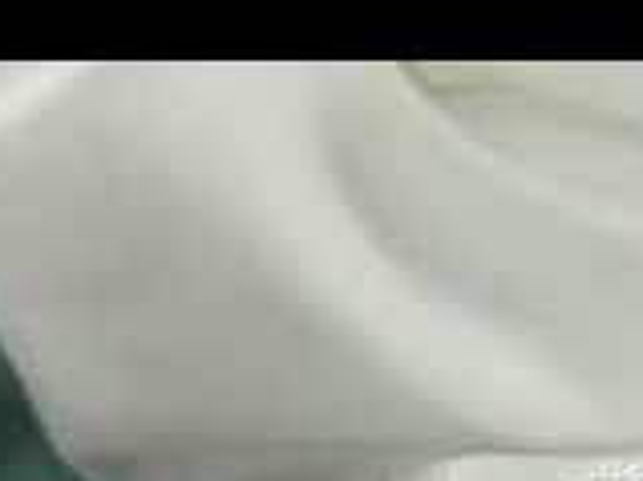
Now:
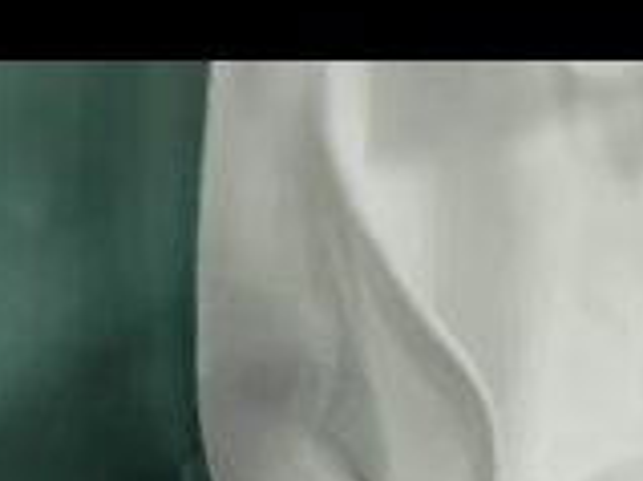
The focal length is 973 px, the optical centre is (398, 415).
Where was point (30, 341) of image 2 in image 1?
out of view
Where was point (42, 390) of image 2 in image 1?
out of view
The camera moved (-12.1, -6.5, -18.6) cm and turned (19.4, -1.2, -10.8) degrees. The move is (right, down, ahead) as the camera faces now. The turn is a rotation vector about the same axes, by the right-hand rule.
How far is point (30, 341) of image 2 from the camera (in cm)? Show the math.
Same point in image 1: out of view, so can't triangulate
Depth by eye ≈ 11.2 cm
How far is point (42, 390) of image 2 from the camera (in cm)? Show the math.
Same point in image 1: out of view, so can't triangulate
Depth by eye ≈ 11.6 cm
